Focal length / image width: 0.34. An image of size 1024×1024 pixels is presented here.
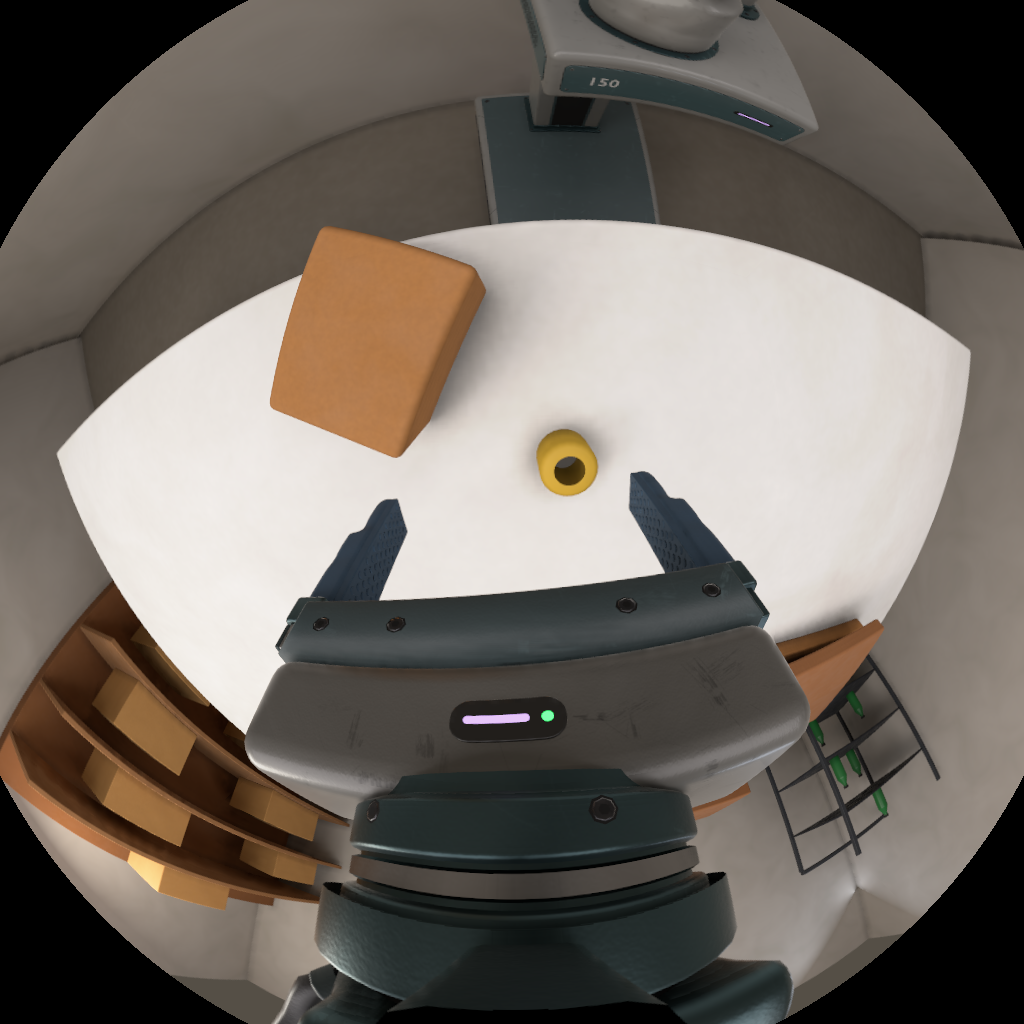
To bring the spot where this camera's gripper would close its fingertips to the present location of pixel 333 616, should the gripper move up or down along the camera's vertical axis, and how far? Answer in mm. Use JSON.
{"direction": "down", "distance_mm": 30}

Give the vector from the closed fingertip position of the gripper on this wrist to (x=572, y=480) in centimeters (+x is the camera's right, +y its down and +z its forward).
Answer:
(7.0, -3.3, 23.8)

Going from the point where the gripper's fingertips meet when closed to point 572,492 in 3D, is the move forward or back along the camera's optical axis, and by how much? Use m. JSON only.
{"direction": "forward", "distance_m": 0.232}

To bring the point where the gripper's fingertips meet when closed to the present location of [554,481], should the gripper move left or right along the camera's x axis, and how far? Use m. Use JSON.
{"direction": "right", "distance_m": 0.047}

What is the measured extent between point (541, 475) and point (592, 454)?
62 mm

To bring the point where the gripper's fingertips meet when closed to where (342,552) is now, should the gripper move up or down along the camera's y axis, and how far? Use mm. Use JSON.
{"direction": "down", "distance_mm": 20}

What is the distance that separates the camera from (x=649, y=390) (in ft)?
1.27

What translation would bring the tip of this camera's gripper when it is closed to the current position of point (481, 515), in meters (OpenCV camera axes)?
(-0.043, 0.009, 0.309)

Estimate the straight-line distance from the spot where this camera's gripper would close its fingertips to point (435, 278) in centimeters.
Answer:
19.4

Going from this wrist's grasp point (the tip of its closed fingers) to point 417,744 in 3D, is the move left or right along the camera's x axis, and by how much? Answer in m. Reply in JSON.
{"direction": "left", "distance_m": 0.016}

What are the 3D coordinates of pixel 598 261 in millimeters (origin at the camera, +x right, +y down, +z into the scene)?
(98, -283, 313)

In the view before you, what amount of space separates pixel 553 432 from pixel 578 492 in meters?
0.08

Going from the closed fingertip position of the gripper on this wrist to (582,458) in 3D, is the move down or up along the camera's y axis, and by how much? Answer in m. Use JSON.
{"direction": "up", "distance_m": 0.055}

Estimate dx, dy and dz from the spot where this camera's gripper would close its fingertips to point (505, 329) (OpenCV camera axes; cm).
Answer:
(-0.9, -20.2, 19.1)

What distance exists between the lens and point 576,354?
36.9 cm

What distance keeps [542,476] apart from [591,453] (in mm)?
61

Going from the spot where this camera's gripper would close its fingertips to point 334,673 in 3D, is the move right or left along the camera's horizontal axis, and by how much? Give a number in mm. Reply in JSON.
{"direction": "left", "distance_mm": 37}

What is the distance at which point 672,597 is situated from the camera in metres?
0.07

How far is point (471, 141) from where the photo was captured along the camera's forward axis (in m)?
0.64

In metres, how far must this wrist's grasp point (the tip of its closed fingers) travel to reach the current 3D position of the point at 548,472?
0.23
